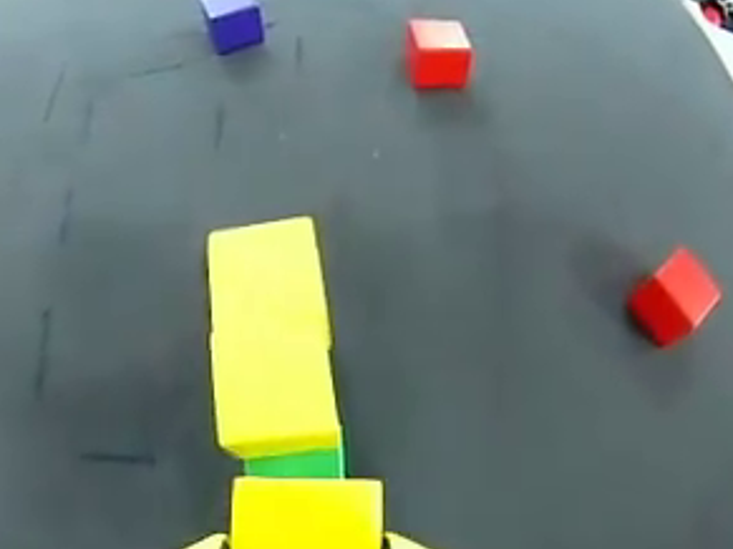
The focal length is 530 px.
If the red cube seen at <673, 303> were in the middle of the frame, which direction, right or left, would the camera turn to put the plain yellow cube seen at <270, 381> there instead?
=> left
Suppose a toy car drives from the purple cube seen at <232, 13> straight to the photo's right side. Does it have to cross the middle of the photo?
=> yes
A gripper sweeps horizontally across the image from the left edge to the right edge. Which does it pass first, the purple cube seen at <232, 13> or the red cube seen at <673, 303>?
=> the purple cube
